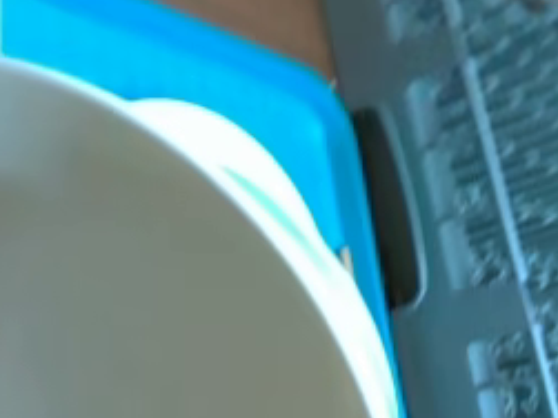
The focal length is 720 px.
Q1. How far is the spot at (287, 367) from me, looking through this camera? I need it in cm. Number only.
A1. 14.0

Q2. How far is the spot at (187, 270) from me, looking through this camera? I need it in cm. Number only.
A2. 14.7

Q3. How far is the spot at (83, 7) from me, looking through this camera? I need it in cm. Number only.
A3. 37.8

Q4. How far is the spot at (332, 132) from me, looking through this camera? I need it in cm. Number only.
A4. 50.8

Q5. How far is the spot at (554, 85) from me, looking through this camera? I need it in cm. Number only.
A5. 74.5

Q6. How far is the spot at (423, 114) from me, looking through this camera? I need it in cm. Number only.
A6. 50.5

